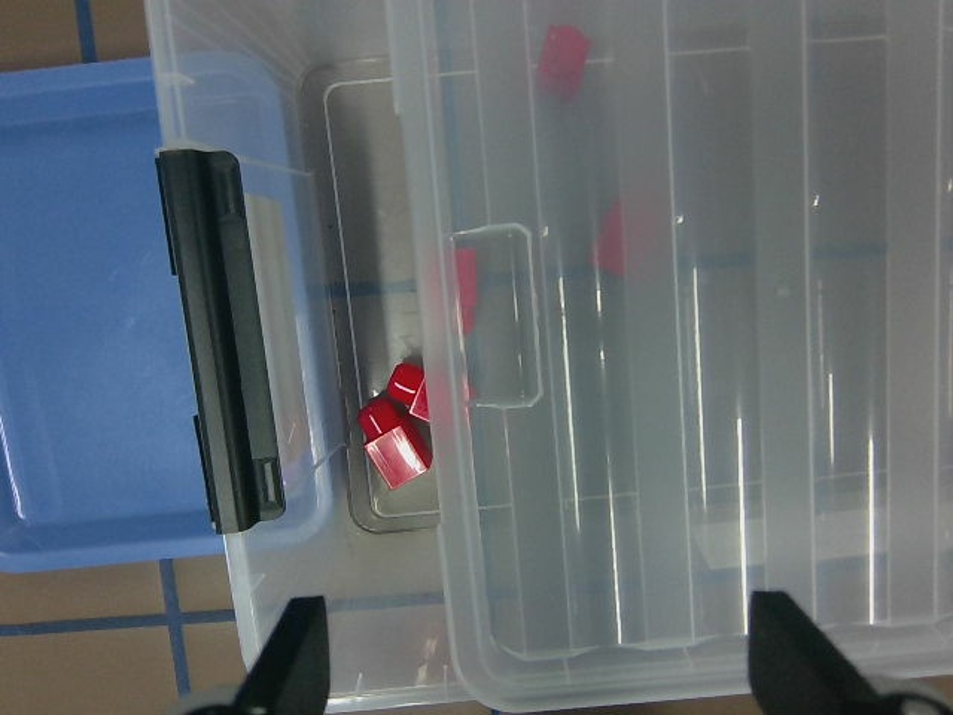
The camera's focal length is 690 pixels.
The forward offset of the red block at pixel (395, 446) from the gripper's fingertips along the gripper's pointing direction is 12 in.
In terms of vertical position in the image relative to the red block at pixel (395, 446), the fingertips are further down.
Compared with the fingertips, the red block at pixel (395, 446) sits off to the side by 3 in left.
